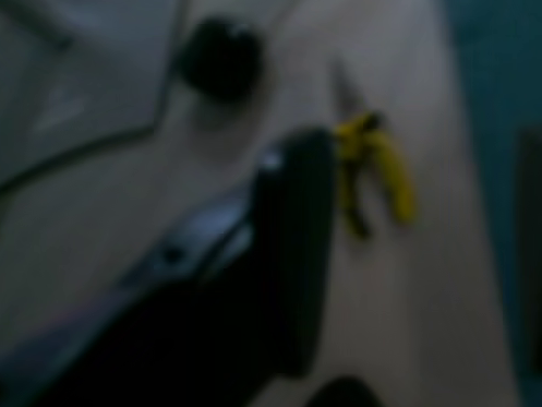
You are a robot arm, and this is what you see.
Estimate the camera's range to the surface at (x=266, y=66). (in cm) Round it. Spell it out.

fifty-six centimetres

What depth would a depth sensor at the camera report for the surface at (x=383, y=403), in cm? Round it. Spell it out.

thirty-eight centimetres

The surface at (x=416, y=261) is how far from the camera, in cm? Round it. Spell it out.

forty centimetres

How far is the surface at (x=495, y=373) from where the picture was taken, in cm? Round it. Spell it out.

thirty-four centimetres

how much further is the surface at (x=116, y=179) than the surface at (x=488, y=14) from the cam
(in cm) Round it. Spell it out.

twenty-one centimetres

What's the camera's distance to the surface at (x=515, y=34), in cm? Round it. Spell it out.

forty-one centimetres

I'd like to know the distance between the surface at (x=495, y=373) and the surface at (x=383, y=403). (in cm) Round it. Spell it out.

eight centimetres

